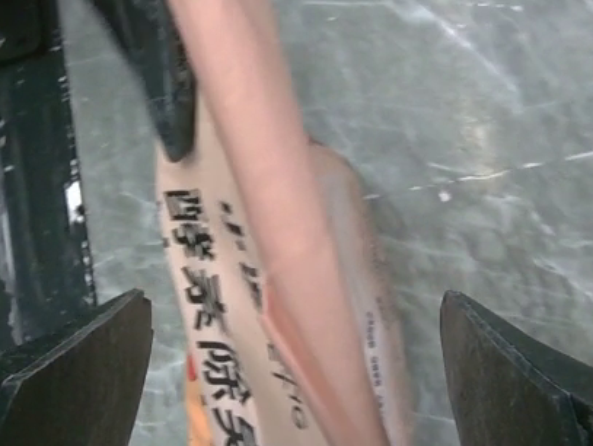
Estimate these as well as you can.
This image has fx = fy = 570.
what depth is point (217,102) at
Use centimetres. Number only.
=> 10.8
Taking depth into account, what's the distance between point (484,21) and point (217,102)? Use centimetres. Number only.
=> 31.1
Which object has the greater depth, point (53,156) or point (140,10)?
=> point (53,156)
